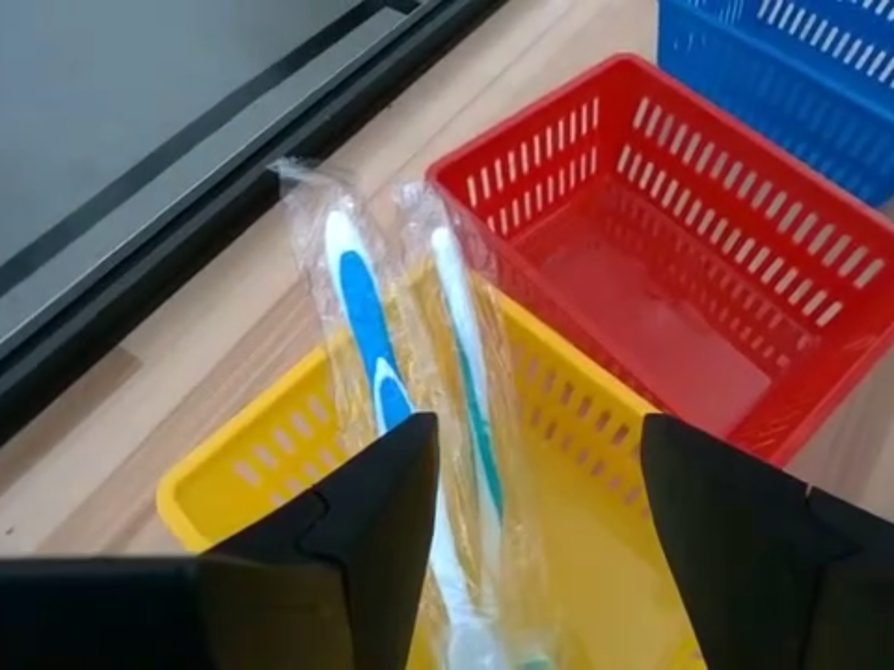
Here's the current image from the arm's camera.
In my own camera frame, to point at the yellow basket at <270, 453> I have to go down.
Moving straight along its axis, the tool tip reaches the level of the red basket at <714, 270> after 165 mm.
Measured left/right from the fingertips, the yellow basket at <270, 453> sits 78 mm left.
The side of the gripper that the toothbrush at <358, 300> is on is the left.
The side of the gripper that the red basket at <714, 270> is on is the right.
